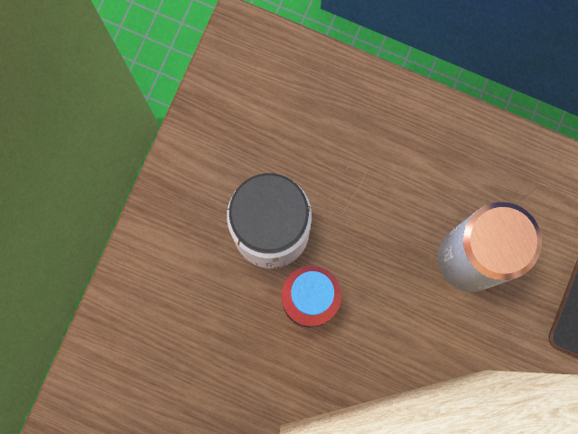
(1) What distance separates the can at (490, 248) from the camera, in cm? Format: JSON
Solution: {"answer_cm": 72}
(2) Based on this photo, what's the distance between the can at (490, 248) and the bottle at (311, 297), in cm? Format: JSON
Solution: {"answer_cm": 13}
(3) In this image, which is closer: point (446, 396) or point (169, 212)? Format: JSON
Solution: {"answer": "point (446, 396)"}
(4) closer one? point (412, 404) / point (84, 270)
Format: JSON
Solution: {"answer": "point (412, 404)"}
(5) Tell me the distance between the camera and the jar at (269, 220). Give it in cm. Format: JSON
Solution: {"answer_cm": 74}
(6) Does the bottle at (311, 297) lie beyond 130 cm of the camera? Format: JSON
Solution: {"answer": false}
